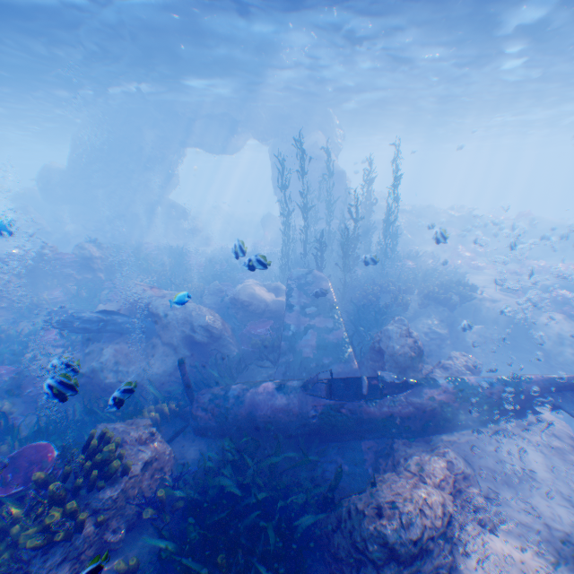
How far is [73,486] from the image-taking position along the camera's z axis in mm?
4996

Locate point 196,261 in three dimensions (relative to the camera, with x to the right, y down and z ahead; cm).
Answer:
(-660, -187, 2100)

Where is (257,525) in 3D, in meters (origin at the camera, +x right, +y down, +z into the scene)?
(-0.55, 4.47, 5.39)

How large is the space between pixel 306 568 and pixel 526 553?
11.2 ft

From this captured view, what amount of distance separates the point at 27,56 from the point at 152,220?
1422 cm

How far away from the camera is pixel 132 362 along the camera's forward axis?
999cm

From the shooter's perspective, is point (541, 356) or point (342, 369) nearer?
point (342, 369)

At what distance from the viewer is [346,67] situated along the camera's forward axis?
16.9 m

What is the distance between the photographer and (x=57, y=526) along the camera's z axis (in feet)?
13.5

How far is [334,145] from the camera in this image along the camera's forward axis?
88.7 feet

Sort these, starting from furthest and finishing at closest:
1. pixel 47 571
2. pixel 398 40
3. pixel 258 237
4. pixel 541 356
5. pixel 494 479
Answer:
pixel 258 237 → pixel 398 40 → pixel 541 356 → pixel 494 479 → pixel 47 571

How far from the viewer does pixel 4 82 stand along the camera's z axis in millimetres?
18391

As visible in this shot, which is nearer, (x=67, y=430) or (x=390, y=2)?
(x=67, y=430)

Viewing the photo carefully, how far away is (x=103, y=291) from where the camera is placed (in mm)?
15586

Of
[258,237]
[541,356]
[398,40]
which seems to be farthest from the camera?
[258,237]

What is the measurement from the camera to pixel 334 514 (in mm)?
4988

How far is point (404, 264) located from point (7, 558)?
1908cm

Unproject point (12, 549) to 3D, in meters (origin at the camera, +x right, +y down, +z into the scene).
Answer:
(-4.03, 3.84, 4.20)

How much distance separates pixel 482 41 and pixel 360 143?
32824 mm

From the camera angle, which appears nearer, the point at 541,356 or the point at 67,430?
the point at 67,430

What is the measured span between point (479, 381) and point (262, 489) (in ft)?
16.9

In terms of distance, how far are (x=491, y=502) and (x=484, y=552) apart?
1.34 m

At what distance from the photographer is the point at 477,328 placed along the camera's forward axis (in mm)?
13531
